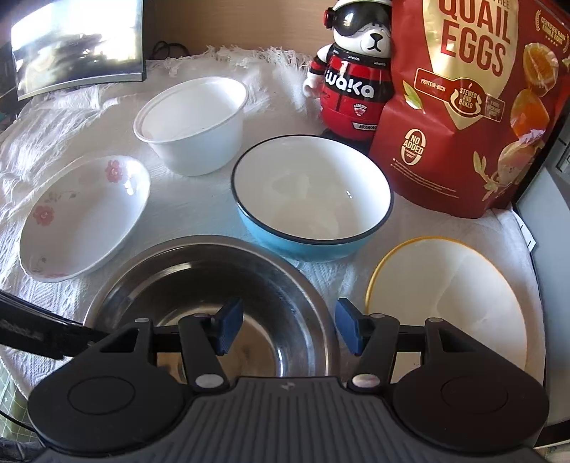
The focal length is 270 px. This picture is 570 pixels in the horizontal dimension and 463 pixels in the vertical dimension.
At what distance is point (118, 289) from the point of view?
16.4cm

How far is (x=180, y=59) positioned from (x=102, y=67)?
6.85 inches

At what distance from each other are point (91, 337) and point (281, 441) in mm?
147

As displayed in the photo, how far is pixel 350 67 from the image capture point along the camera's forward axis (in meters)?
0.246

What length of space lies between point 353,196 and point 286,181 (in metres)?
0.069

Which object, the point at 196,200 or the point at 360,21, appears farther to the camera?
the point at 196,200

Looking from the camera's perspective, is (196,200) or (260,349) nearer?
(260,349)

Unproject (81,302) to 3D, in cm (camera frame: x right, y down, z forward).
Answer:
(-20.5, 6.1, 19.9)

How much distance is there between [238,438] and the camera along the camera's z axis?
38mm

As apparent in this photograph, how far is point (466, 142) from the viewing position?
226 mm

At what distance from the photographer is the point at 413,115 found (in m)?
0.248

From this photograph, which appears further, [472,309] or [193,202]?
[193,202]

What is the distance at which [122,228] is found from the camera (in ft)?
0.825

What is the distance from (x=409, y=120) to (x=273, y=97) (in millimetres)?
217

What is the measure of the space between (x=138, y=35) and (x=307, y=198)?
15.40 inches

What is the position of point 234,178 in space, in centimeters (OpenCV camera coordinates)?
(-4.5, -5.2, 21.3)

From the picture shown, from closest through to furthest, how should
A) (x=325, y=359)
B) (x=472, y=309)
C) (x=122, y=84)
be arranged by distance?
(x=325, y=359) → (x=472, y=309) → (x=122, y=84)

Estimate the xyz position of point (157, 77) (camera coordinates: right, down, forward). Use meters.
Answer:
(-0.236, -0.293, 0.369)

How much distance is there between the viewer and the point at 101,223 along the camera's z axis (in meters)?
0.255

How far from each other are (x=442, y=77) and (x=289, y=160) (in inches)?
7.24

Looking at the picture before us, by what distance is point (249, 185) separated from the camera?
0.764 feet

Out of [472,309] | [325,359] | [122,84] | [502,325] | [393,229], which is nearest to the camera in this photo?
[325,359]

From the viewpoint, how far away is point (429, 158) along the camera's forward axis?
0.864ft
